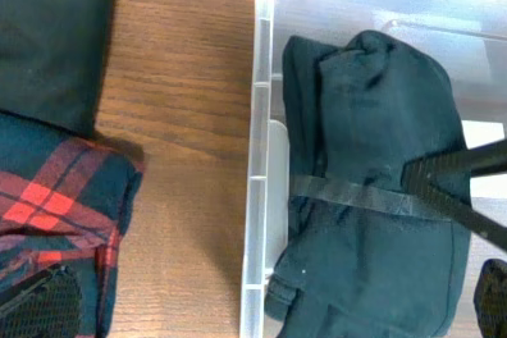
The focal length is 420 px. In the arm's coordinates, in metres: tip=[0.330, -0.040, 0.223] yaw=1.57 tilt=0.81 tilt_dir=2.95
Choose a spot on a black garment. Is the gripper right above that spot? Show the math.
Black garment: at (366, 278)
Where the gripper would land: (206, 279)
Offset right in the picture ≈ 0.081 m
Offset up in the picture ≈ 0.002 m
Picture right, in the arm's axes = (cos(yaw), sin(yaw)) = (cos(1.57), sin(1.57)) = (0.001, 1.000)
Picture up, in the arm's axes = (-sin(yaw), cos(yaw)) = (-1.000, 0.001)
Move = offset right · picture right + offset up · picture up = 0.081 · (0.001, 1.000) + 0.002 · (-1.000, 0.001) = (-0.002, 0.081) m
New position = tip + move = (0.330, -0.040) + (-0.002, 0.081) = (0.328, 0.041) m
Distance to move = √((-0.002)² + 0.081²) = 0.081 m
Lined up (within 0.02 m)? 0.081 ≥ 0.02, so no
